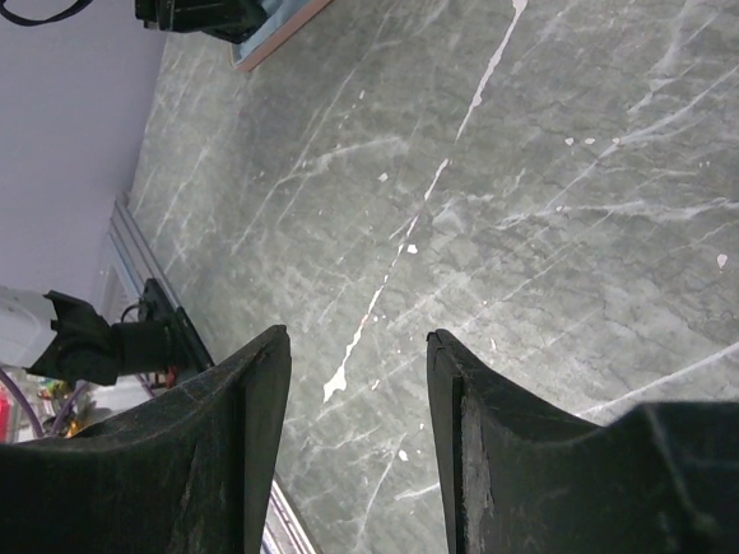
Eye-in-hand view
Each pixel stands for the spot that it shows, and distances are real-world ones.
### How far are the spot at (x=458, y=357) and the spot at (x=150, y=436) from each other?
Around 67mm.

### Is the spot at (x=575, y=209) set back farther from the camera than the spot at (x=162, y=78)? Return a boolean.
false

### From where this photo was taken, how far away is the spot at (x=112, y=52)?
Somewhere near 655mm.

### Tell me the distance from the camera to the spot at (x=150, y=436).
Around 69mm.

